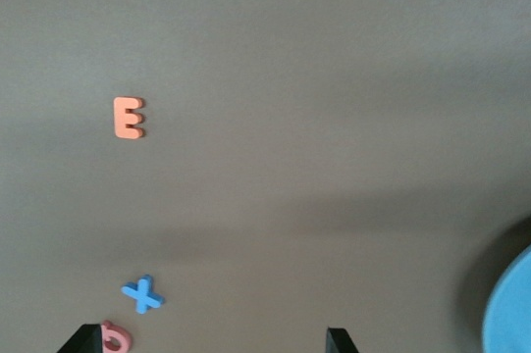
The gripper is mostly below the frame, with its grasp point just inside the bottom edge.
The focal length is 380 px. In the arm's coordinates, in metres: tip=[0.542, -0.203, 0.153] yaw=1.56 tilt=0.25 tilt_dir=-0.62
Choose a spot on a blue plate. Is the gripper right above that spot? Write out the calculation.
Blue plate: pixel (515, 332)
Spot straight below the gripper: (253, 222)
Error right in the picture ≈ 0.214 m
Error up in the picture ≈ -0.088 m
Picture right, in the arm's axes = (cos(yaw), sin(yaw)) = (cos(1.56), sin(1.56)) = (0.011, 1.000)
Picture up, in the arm's axes = (-sin(yaw), cos(yaw)) = (-1.000, 0.011)
Move = error right * picture right + error up * picture up = 0.214 * (0.011, 1.000) + (-0.088) * (-1.000, 0.011) = (0.090, 0.213) m
Target = tip + move = (0.542, -0.203) + (0.090, 0.213) = (0.632, 0.010) m
Length of the move = sqrt(0.090^2 + 0.213^2) = 0.231 m
Lined up (within 0.02 m)? 0.231 >= 0.02, so no
